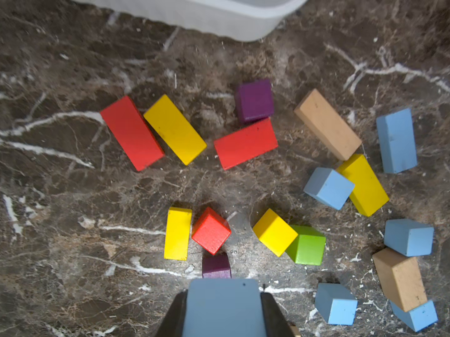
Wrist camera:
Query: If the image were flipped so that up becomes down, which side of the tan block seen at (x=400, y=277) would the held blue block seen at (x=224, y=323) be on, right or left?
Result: left
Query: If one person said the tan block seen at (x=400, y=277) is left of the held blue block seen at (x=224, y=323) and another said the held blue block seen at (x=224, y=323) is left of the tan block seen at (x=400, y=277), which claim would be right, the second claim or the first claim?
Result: the second claim
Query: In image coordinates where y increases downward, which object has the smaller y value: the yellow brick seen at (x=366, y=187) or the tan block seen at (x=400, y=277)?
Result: the yellow brick
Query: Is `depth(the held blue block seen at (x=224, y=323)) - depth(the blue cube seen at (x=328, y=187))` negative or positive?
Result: negative
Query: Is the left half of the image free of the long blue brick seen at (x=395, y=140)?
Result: yes
